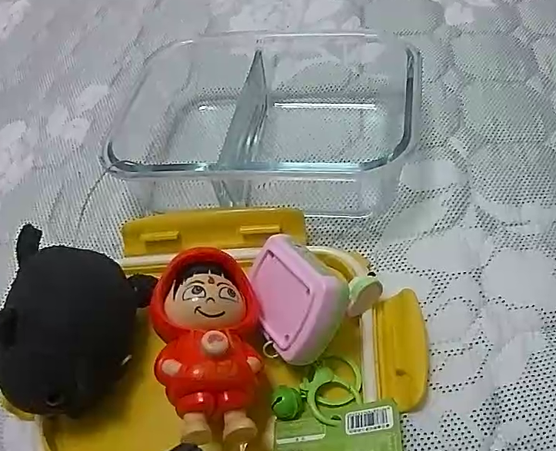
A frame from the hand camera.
quick q: the black plush toy located at <63, 336> under 20 inches from the cam? Write 1 for yes and 0 for no. Answer: 1
Work out how far the pink keychain toy located at <297, 298> is from the spot at pixel <487, 385>. Answer: 4.0 inches
Which one is less deep in the scene, the spot at pixel <301, 85> or the spot at pixel <325, 330>? Answer: the spot at pixel <325, 330>
Are the camera and the pink keychain toy located at <297, 298> separated by more than 20 inches? Write 1 for yes and 0 for no. Answer: 0
how far past the red hooded figurine located at <209, 344> is the spot at pixel <152, 38>, depth-wise Answer: 11.0 inches
Which one is deeper in the image, the spot at pixel <347, 273> or the spot at pixel <450, 443>? Answer: the spot at pixel <347, 273>
